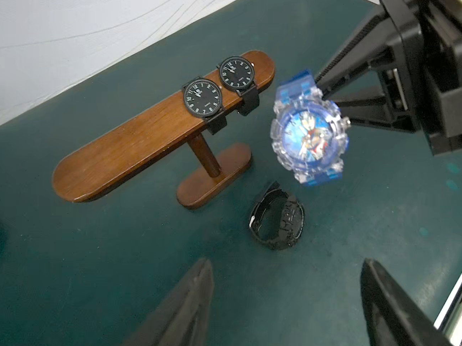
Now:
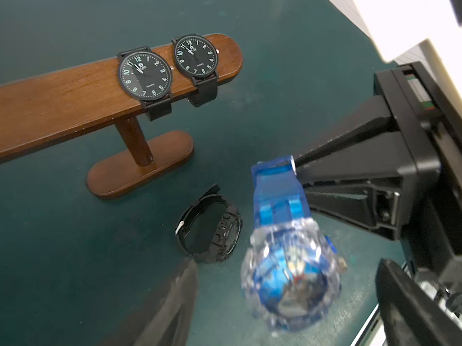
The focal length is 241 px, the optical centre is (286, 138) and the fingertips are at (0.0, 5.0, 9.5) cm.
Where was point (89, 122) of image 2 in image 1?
[171, 142]
